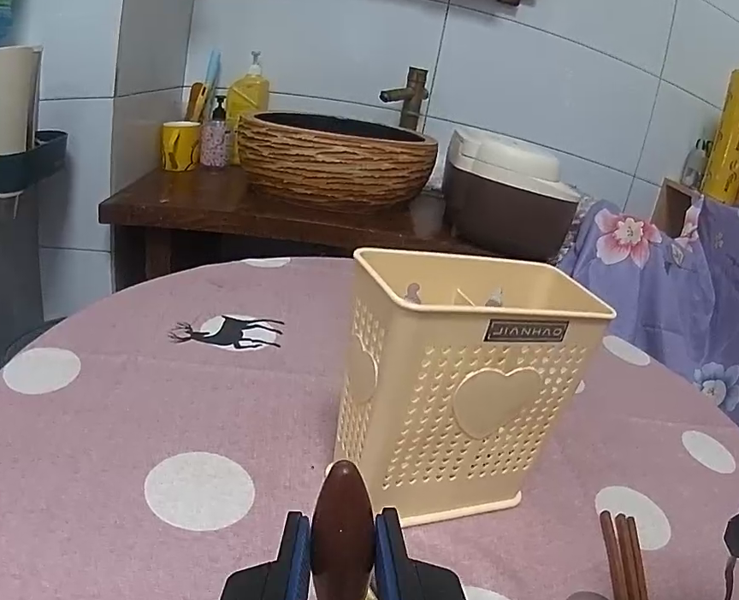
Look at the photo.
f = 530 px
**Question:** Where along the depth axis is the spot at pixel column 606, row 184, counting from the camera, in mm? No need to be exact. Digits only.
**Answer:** 1313

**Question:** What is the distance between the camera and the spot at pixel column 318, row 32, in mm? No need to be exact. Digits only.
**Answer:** 1136

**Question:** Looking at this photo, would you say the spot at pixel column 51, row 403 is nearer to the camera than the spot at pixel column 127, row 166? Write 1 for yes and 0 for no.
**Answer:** 1

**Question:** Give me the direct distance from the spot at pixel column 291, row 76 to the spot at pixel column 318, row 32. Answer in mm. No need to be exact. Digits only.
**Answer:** 129

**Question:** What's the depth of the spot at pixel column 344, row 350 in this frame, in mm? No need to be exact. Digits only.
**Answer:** 490

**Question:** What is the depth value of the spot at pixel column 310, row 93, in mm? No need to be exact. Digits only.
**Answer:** 1197

